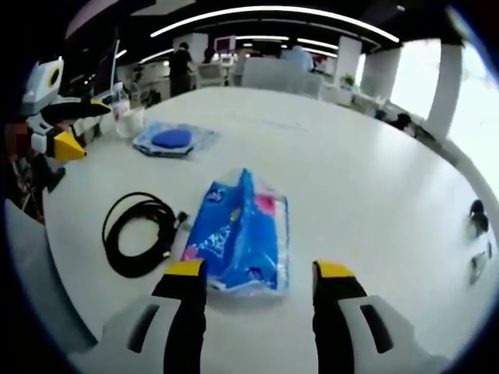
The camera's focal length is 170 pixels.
Q: How wide is the blue tissue pack from the gripper's point of view in millimeters? Answer in a sentence.
A: For the blue tissue pack, the width is 106 mm.
